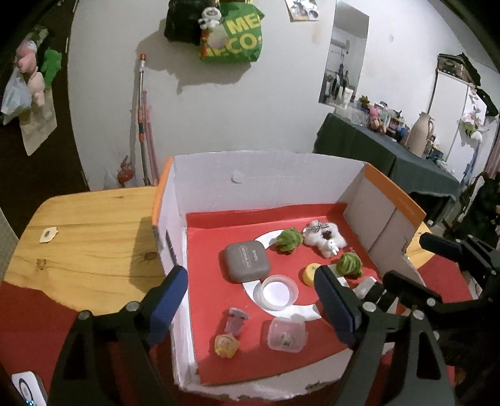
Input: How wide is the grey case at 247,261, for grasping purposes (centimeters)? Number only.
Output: 4.9
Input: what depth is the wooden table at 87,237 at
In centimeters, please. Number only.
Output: 22.4
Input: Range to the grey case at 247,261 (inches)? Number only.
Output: 8.2
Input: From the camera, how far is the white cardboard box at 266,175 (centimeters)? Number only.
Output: 24.0
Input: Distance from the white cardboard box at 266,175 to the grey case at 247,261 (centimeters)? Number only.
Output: 11.0
